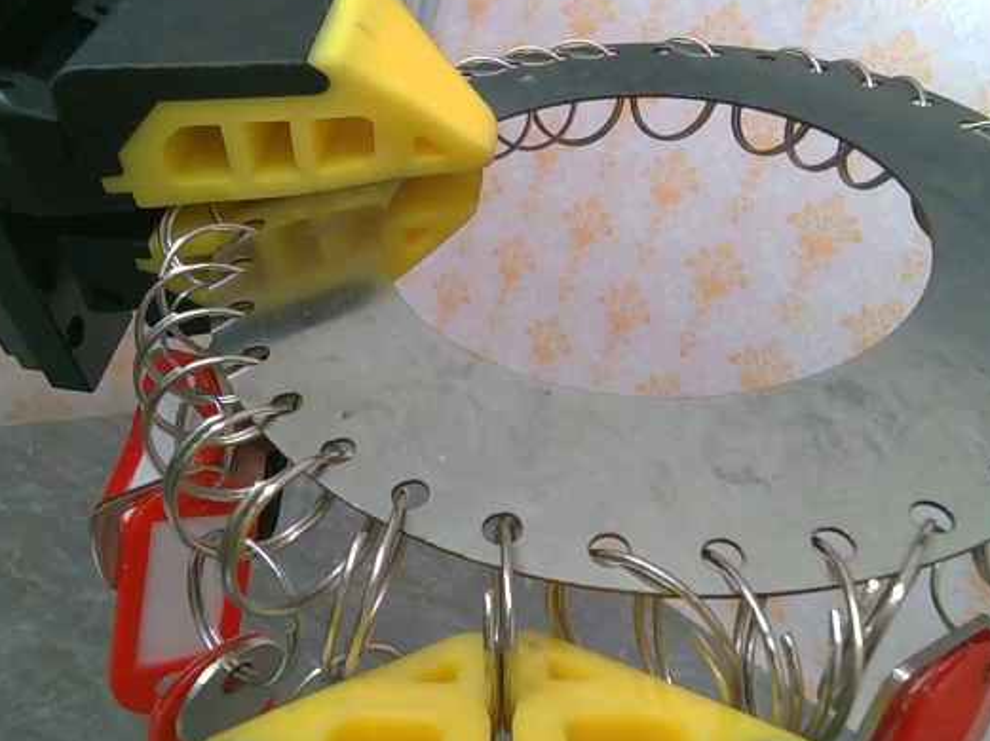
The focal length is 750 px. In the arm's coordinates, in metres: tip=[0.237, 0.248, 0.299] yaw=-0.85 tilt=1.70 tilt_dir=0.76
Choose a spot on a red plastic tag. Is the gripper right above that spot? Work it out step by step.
Red plastic tag: pixel (158, 641)
Going straight down, the gripper lands at: (508, 668)
Error right in the picture ≈ -0.053 m
Error up in the picture ≈ 0.029 m
Picture right, in the arm's axes = (cos(yaw), sin(yaw)) = (cos(-0.85), sin(-0.85)) = (0.660, -0.751)
Picture up, in the arm's axes = (-sin(yaw), cos(yaw)) = (0.751, 0.660)
Move = error right × picture right + error up × picture up = -0.053 × (0.660, -0.751) + 0.029 × (0.751, 0.660) = (-0.013, 0.059) m
Goal = tip + move = (0.237, 0.248) + (-0.013, 0.059) = (0.224, 0.307) m
Length of the move = √((-0.013)² + 0.059²) = 0.060 m
Lined up (within 0.02 m)? 0.060 ≥ 0.02, so no
